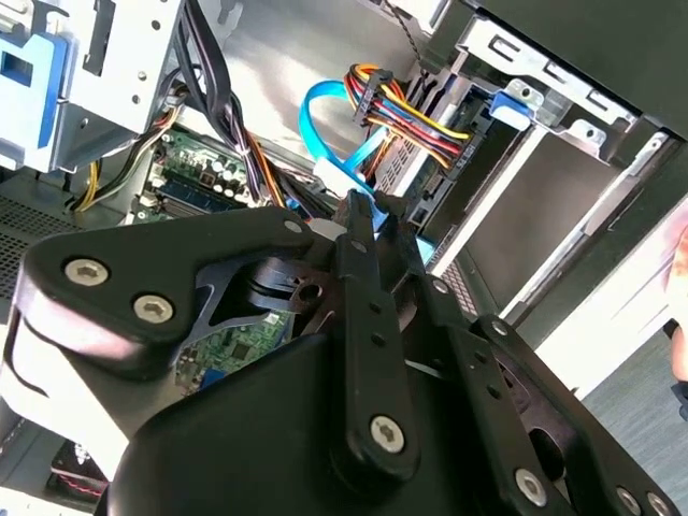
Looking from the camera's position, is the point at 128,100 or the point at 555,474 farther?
the point at 128,100

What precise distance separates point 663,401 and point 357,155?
200.9 centimetres

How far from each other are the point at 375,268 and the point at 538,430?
0.180 feet

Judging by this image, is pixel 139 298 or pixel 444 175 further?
pixel 444 175

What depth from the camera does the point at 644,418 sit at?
1.741 m

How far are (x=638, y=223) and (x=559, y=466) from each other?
0.143 m

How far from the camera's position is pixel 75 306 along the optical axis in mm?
63

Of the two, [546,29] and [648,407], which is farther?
[648,407]

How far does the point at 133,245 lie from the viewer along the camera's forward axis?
0.259 feet

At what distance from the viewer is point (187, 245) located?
0.282ft

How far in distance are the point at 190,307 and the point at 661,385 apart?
208.7cm

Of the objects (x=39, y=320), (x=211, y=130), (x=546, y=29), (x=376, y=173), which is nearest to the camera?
(x=39, y=320)

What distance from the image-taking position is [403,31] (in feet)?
1.002

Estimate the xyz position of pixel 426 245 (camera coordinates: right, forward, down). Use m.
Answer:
(0.041, 0.212, -0.005)

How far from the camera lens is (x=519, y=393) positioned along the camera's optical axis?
0.341ft

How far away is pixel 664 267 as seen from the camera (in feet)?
1.322

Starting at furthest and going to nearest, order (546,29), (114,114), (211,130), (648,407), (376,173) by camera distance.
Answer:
(648,407) → (211,130) → (376,173) → (114,114) → (546,29)

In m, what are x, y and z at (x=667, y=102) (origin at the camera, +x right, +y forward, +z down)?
(0.127, 0.165, -0.060)

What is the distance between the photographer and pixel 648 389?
166.0 cm

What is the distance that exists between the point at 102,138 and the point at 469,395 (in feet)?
0.753

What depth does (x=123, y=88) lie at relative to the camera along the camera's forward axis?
17.0 centimetres

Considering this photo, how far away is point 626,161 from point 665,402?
2.023 meters

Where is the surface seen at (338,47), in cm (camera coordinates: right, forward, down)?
(-0.3, 31.1, -15.3)
